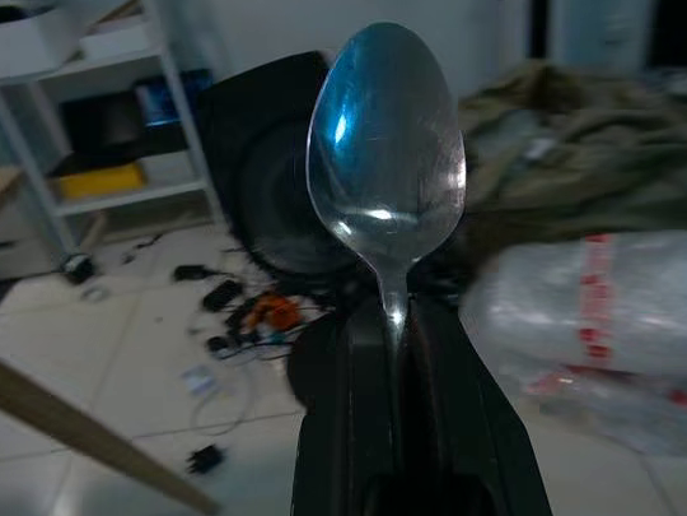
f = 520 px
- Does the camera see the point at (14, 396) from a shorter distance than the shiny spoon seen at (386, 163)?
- No.
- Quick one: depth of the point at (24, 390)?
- 23.0 inches.
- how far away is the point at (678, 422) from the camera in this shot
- 35.1 inches.
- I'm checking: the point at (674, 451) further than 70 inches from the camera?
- No.
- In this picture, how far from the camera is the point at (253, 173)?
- 33.8 inches.
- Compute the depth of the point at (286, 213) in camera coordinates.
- 34.4 inches.
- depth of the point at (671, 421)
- 35.2 inches.
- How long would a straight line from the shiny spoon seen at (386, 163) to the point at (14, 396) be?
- 23.9 inches.
